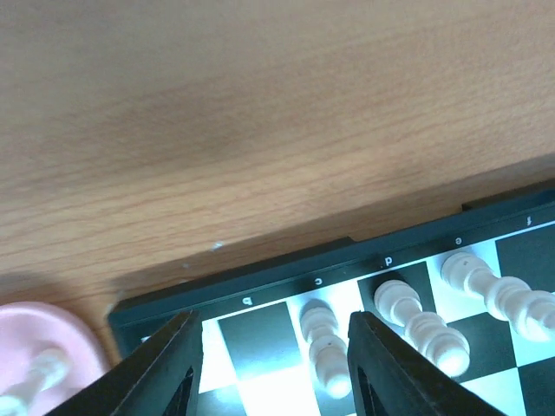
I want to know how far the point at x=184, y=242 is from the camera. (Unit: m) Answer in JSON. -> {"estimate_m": 0.158}
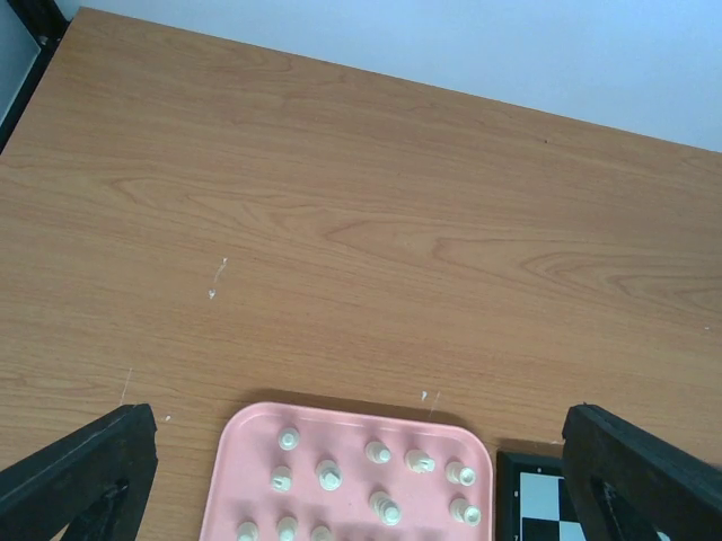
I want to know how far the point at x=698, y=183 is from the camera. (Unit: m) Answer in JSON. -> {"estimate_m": 0.504}
